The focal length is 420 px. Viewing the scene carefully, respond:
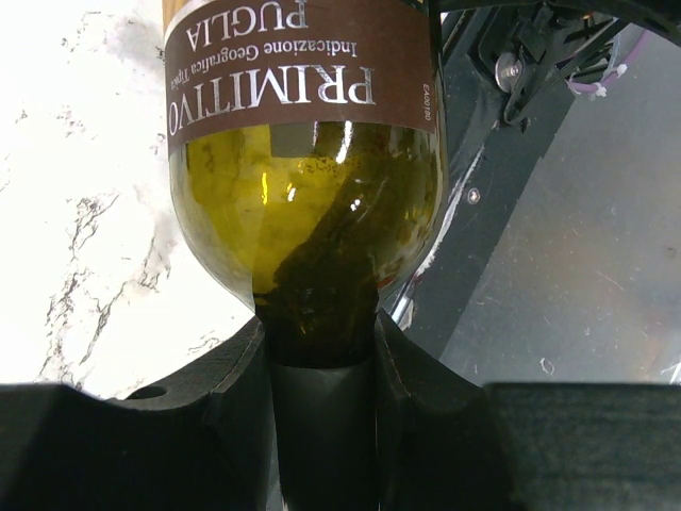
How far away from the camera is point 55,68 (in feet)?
0.641

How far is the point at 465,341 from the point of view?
0.345 meters

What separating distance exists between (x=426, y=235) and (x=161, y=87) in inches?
7.19

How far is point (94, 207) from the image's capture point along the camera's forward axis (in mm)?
211

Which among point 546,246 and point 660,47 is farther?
point 660,47

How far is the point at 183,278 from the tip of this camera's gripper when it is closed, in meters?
0.122

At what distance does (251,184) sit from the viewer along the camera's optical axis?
0.272 ft

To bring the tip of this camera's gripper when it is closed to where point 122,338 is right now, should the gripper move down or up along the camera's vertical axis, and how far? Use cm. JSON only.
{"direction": "down", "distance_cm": 2.3}

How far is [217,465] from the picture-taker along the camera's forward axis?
0.231 feet

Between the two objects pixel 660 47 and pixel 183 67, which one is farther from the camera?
pixel 660 47

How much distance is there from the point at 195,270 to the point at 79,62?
117 millimetres

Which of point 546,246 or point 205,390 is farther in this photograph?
point 546,246

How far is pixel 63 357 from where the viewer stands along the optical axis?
8.42 inches

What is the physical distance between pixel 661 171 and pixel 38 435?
0.562 meters

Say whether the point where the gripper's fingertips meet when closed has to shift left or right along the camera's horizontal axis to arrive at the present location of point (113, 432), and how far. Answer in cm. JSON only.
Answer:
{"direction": "left", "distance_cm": 1.8}

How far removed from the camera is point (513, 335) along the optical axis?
373mm

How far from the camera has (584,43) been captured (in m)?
0.333

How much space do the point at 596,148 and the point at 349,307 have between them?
39.2 centimetres

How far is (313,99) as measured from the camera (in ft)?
0.260

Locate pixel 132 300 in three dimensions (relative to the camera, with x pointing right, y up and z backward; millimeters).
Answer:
(-115, -22, -226)

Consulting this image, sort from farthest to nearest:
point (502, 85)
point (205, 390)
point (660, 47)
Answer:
point (660, 47) > point (502, 85) > point (205, 390)

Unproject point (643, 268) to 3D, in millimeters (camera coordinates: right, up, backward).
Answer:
(331, -9, -456)

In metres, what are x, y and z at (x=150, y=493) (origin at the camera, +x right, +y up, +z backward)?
(-0.025, -0.030, -0.053)

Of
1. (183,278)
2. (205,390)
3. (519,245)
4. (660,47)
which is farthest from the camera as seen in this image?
(660,47)

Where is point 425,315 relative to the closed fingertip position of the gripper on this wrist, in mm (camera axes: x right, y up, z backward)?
(69, -23, -172)

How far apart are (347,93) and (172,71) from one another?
1.64 inches

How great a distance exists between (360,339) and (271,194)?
4.5 centimetres
